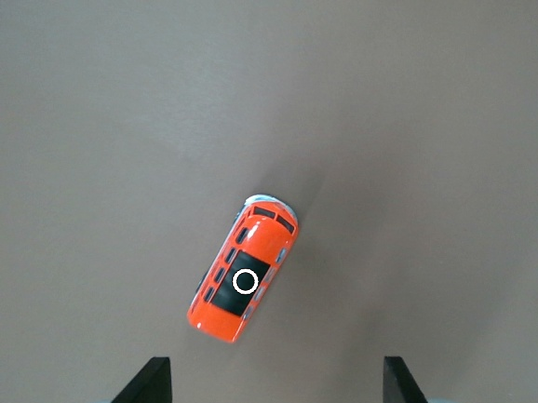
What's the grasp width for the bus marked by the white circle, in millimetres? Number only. 49
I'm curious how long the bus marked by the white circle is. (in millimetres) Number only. 127
